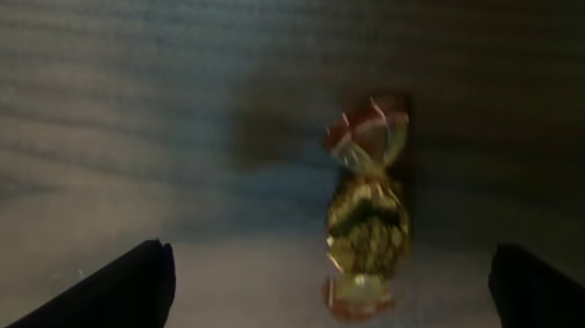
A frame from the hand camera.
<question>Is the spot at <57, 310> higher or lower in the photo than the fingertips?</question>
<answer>lower</answer>
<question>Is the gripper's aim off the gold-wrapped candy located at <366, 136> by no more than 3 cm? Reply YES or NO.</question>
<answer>YES</answer>
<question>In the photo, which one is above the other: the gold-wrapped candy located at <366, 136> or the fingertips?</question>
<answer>the gold-wrapped candy located at <366, 136></answer>
